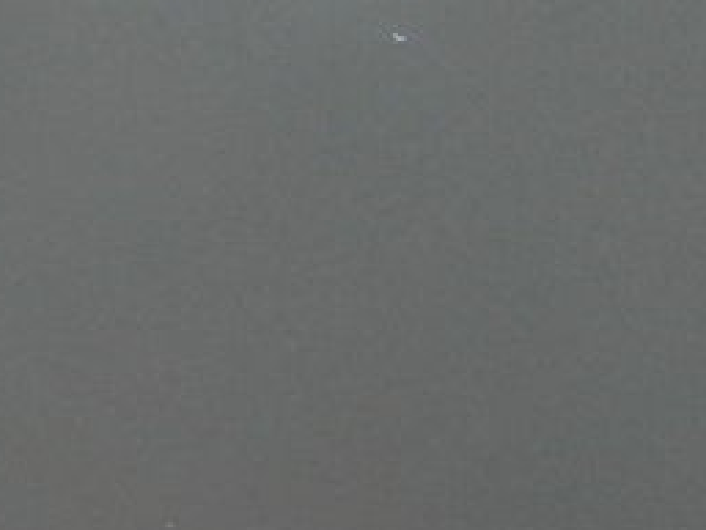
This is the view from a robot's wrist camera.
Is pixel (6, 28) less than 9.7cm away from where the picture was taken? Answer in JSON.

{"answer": false}

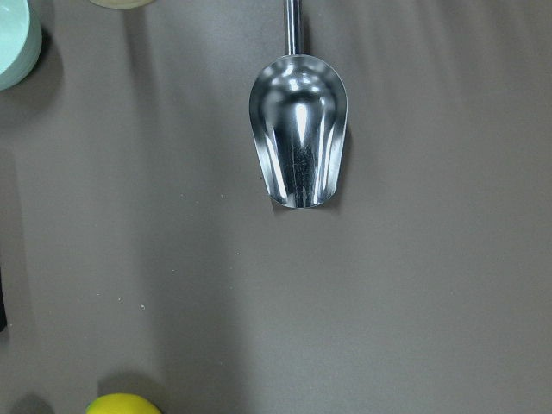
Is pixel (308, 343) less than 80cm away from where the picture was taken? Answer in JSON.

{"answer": true}

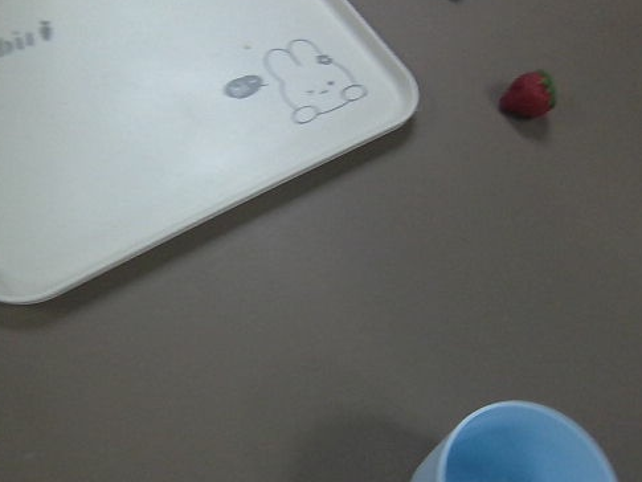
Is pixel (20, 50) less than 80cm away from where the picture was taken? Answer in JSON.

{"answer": true}

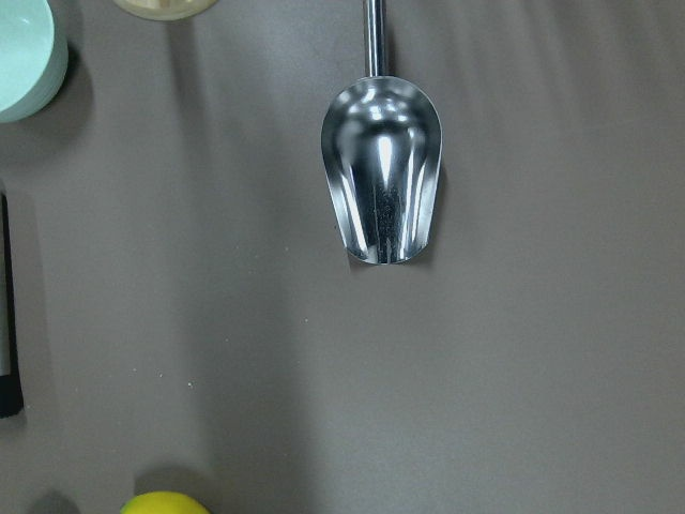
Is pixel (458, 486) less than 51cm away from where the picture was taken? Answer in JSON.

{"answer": true}

